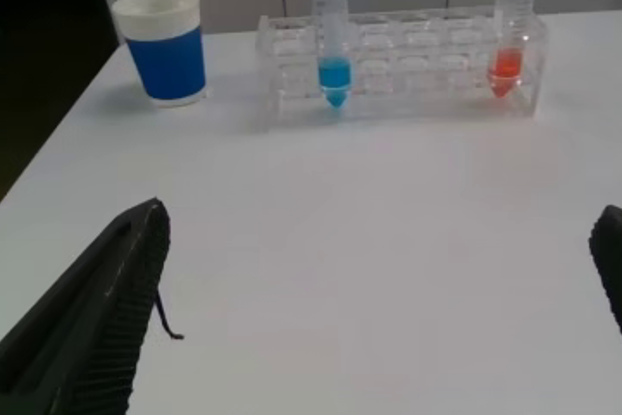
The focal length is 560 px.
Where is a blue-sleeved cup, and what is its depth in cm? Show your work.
Location: (167, 11)
Edge pixels: (129, 50), (201, 44)
Size in pixels = √((201 - 129)² + (50 - 44)²) = 72 px
Real size ≈ 6.5 cm
Distance from the camera = focal length × real size / size in pixels = 560 × 6.5 / 72 = 50.6 cm
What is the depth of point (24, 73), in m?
2.535
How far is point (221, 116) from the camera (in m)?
0.516
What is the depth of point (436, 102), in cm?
48.9
